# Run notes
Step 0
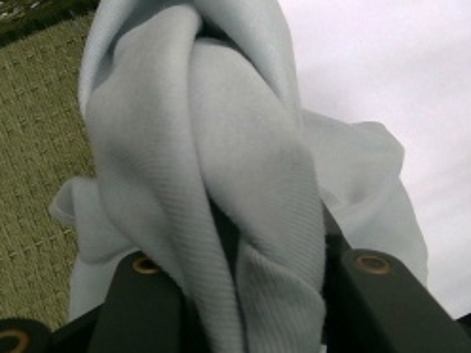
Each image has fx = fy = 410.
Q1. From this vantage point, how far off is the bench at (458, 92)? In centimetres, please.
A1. 42.4 centimeters

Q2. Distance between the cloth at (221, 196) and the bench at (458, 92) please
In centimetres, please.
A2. 42.3 centimeters

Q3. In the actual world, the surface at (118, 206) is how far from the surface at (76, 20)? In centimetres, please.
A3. 32.3 centimeters

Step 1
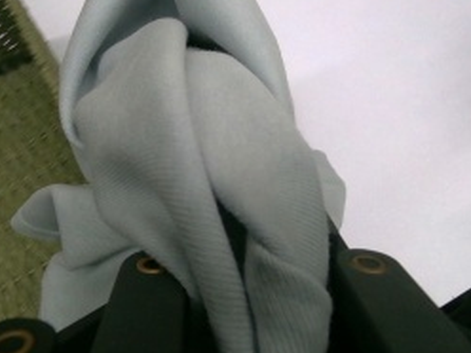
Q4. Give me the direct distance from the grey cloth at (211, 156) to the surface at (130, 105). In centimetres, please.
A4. 1.9 centimeters

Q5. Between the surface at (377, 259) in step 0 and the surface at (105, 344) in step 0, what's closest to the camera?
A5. The surface at (105, 344) in step 0

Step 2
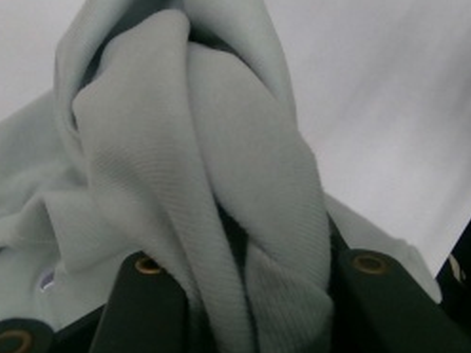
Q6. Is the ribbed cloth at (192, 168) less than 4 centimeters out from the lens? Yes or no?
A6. No

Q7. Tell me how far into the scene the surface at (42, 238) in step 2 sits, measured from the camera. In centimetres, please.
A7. 21.2 centimeters

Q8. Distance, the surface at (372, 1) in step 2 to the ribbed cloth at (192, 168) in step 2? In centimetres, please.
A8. 28.4 centimeters

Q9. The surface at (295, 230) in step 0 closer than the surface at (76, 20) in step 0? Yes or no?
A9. Yes

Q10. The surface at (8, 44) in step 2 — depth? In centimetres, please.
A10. 24.2 centimeters

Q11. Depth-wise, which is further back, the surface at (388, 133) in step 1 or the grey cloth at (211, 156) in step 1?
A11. The surface at (388, 133) in step 1

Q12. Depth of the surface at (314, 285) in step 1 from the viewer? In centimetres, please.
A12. 7.1 centimeters

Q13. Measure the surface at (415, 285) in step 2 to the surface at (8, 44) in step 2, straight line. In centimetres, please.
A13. 26.1 centimeters

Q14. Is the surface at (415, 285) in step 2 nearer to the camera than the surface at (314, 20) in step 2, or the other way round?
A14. The surface at (415, 285) in step 2

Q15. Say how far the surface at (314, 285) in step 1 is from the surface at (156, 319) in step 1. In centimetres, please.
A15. 2.7 centimeters

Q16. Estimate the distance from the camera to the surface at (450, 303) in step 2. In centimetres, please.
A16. 43.6 centimeters

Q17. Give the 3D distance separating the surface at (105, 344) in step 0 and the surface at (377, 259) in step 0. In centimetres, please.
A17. 5.2 centimeters

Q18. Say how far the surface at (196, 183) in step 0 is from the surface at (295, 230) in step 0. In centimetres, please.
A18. 1.9 centimeters

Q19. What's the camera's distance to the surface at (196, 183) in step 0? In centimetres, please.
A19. 7.1 centimeters

